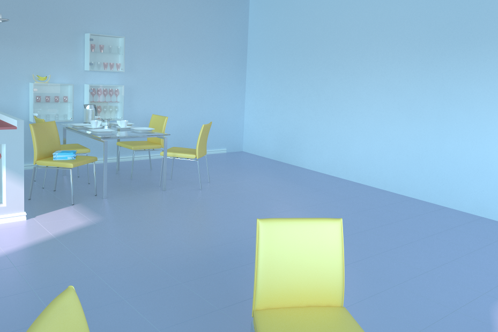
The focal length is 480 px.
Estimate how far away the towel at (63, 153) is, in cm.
446.1
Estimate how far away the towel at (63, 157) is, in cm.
446.5
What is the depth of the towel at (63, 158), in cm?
446.1
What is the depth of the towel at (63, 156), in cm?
446.1
